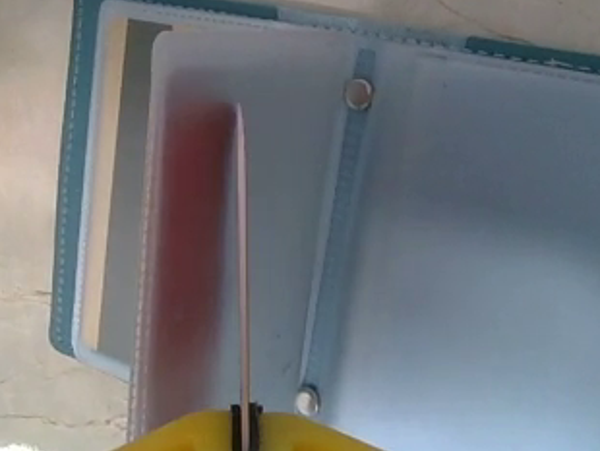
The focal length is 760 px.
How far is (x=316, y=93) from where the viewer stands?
5.59 inches

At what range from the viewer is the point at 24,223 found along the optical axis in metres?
0.220

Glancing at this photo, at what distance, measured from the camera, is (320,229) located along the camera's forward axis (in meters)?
0.163

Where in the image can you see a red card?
[244,264]

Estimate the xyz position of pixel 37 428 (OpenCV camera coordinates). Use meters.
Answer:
(-0.082, 0.063, 0.235)

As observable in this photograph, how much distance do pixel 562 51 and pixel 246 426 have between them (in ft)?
0.321

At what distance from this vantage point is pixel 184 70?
106 mm

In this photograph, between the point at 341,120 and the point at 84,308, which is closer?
the point at 341,120

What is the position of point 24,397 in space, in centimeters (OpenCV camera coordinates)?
(-8.6, 5.4, 23.5)

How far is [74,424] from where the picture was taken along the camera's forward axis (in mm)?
227

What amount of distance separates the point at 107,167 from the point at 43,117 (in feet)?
0.120

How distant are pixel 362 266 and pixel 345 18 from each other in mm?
53

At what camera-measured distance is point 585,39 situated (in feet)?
0.464

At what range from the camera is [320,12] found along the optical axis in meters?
0.163

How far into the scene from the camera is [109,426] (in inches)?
8.67

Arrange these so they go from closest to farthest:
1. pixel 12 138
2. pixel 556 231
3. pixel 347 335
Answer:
1. pixel 556 231
2. pixel 347 335
3. pixel 12 138

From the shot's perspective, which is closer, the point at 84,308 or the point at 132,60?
the point at 132,60
